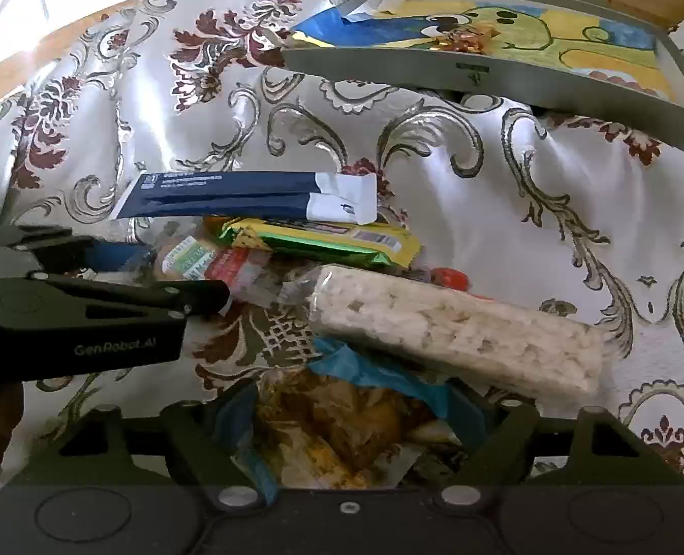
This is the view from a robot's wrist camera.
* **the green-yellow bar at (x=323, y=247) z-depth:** 194 mm
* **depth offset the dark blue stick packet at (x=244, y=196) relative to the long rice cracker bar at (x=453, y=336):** 83 mm
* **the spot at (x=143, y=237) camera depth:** 259 mm
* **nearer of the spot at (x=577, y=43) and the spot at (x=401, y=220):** the spot at (x=401, y=220)
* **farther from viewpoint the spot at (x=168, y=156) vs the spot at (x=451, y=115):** the spot at (x=168, y=156)
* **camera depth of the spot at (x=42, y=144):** 288 mm
